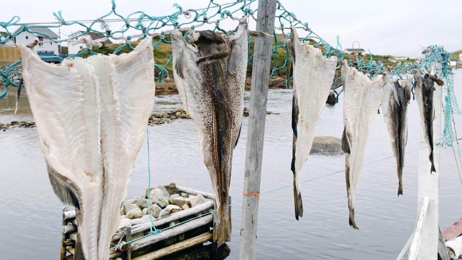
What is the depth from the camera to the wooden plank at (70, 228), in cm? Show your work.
Opposite edges: (61, 230), (76, 227)
Real span across the view: about 36.4 cm
Span in pixels = sqrt((76 - 61)^2 + (230 - 227)^2) = 15 px
Focal length: about 390 px
Depth = focal length * real span / span in pixels = 390 * 36.4 / 15 = 946.4 cm
